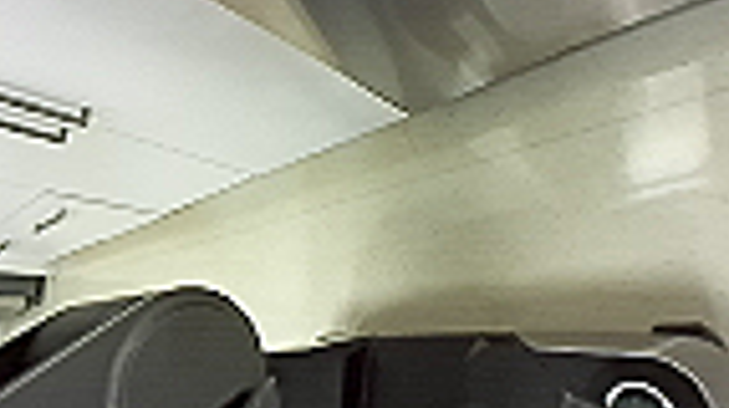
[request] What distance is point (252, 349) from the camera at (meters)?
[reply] 0.322 meters.
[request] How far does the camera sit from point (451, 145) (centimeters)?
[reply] 93.9 centimeters.
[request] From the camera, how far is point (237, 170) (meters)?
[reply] 1.146 meters.
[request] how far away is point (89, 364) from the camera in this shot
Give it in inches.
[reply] 10.2 inches.
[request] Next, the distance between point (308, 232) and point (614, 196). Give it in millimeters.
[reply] 687 millimeters.
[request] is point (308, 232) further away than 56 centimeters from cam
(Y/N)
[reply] Y.
